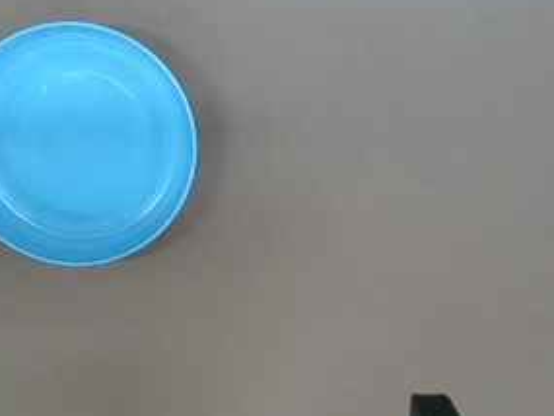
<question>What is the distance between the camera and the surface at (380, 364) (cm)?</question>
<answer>Approximately 67.5 cm.</answer>
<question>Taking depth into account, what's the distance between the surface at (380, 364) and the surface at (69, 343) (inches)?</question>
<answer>Approximately 10.7 in.</answer>
